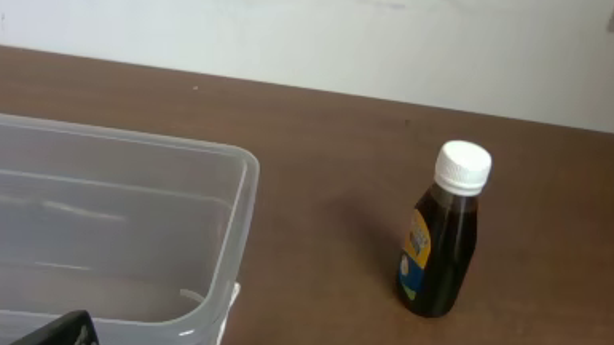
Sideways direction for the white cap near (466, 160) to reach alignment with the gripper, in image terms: left.
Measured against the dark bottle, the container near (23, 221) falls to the left in the image.
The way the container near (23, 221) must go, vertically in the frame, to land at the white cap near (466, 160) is up.
